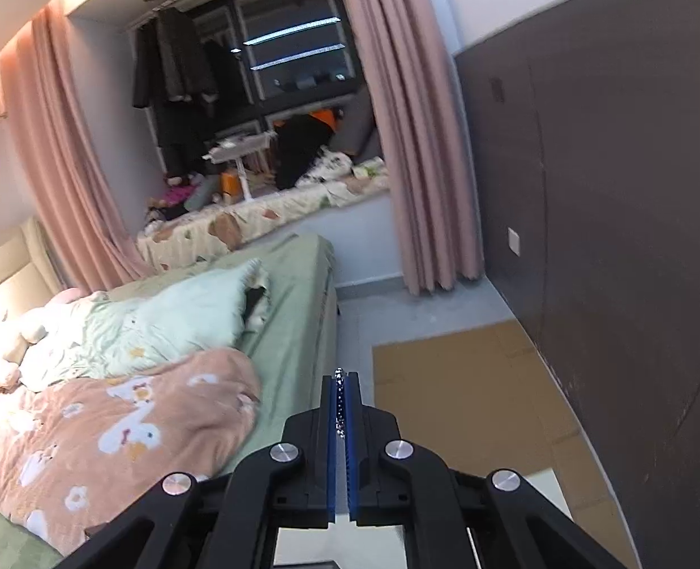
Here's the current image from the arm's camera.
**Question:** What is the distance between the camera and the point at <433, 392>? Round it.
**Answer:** Approx. 4 ft

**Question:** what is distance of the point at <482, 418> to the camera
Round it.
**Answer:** Approx. 3 ft

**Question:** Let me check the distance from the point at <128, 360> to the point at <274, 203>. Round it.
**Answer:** Approx. 4 ft

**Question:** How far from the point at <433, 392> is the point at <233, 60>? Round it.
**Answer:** Approx. 9 ft

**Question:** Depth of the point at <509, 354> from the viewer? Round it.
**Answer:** Approx. 4 ft

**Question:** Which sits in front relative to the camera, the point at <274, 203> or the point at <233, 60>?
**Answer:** The point at <274, 203>

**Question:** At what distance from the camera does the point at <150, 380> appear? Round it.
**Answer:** Approx. 3 ft

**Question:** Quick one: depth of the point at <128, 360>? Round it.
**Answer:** Approx. 3 ft

